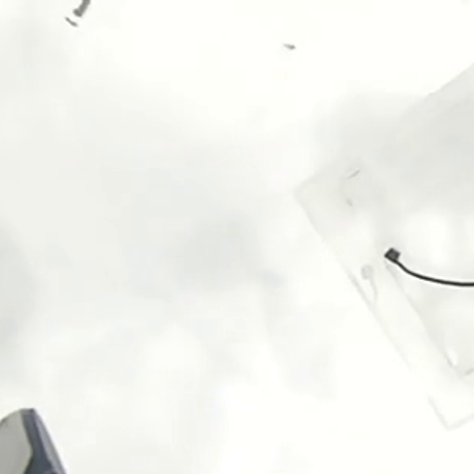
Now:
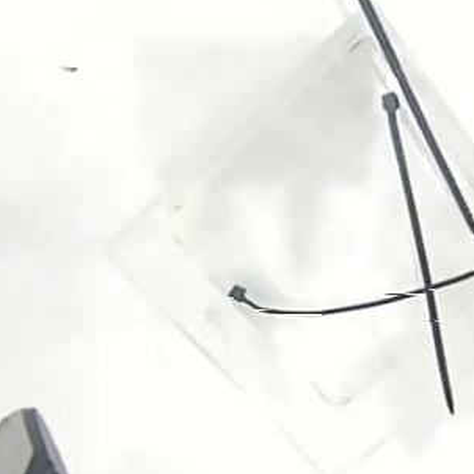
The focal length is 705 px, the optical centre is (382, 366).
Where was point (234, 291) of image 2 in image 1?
[389, 253]
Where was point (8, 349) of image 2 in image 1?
[193, 278]
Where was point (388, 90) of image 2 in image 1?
out of view
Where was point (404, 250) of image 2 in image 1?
out of view
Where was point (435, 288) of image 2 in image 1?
out of view
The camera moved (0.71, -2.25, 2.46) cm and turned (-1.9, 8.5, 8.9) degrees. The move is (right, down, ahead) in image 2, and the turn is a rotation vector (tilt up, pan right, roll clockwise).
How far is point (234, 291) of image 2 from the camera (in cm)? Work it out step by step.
Same point in image 1: (389, 253)
Lens distortion: small
With the camera's turn undone = (389, 253) rotated by (1.9, -8.5, -8.9) degrees = (264, 236)
Shift in y = 236 − 291 = -55 px
Pixels from centre = 236 − 366 = -130 px
Depth = (focal length × move down − pixels from centre × move ahead) / shift = (705 × (-2.25) − (-130) × 2.46) / (-55) = (-1586.25 − (-319.8)) / (-55) = -1266.45 / (-55) = 23.0 cm
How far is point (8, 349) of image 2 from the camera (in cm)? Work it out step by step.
Same point in image 1: (193, 278)
Lens distortion: too large to triangulate
Depth ≈ 23.4 cm
